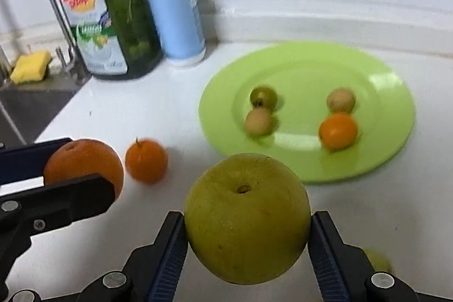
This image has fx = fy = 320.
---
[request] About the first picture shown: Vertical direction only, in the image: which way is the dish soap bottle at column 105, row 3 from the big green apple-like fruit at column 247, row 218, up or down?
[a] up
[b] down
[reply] a
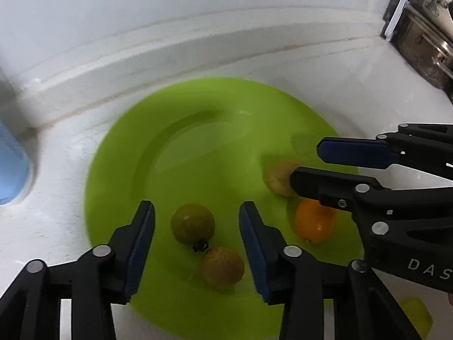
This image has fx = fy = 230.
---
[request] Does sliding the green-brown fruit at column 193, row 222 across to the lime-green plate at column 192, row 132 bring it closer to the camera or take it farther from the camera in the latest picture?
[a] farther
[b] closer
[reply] a
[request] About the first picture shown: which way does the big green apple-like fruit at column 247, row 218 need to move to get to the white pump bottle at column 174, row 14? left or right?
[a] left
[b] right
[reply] a
